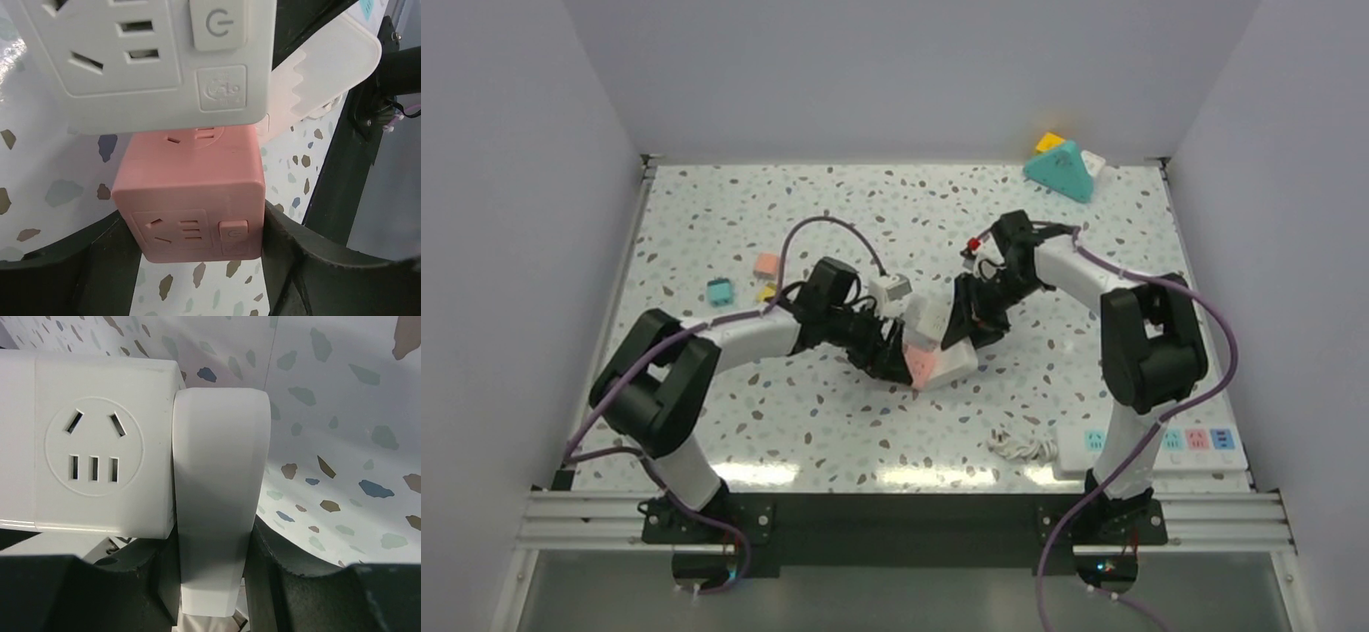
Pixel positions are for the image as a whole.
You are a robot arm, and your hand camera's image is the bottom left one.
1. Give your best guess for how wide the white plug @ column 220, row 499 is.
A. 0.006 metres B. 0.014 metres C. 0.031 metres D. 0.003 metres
C
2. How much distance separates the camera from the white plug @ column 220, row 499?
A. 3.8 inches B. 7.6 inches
A
